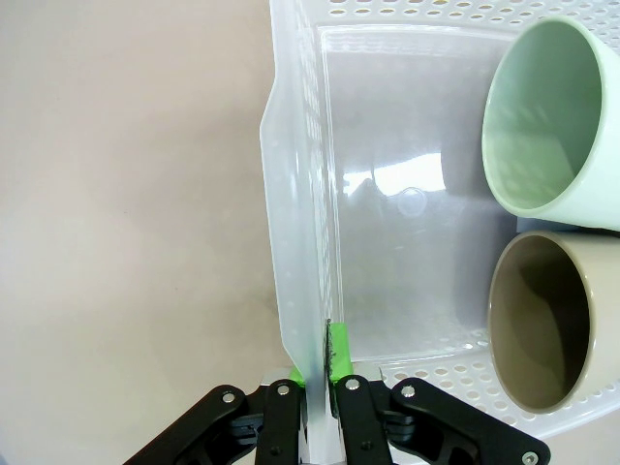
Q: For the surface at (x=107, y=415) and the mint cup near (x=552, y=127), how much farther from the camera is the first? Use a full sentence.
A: The difference in camera distance, the surface at (x=107, y=415) minus the mint cup near (x=552, y=127), is 3.2 inches.
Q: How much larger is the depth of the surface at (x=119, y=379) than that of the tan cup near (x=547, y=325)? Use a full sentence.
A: The surface at (x=119, y=379) is farther from the camera than the tan cup near (x=547, y=325) by 2.1 inches.
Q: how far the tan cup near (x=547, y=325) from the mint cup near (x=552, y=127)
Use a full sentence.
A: The real-world distance between the tan cup near (x=547, y=325) and the mint cup near (x=552, y=127) is approximately 4.1 inches.
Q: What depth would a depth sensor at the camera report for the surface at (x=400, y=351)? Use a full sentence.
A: The distance between the camera and the surface at (x=400, y=351) comes out to 7.5 inches.
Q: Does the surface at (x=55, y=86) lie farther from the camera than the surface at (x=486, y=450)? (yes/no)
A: Yes.
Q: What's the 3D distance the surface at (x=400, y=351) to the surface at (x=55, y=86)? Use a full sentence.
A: The distance separating the surface at (x=400, y=351) and the surface at (x=55, y=86) is roughly 10.5 inches.
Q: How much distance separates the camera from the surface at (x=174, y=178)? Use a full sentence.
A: The surface at (x=174, y=178) sits 6.9 inches from the camera.
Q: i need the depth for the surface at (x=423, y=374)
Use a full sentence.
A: The estimated depth of the surface at (x=423, y=374) from the camera is 7.3 inches.
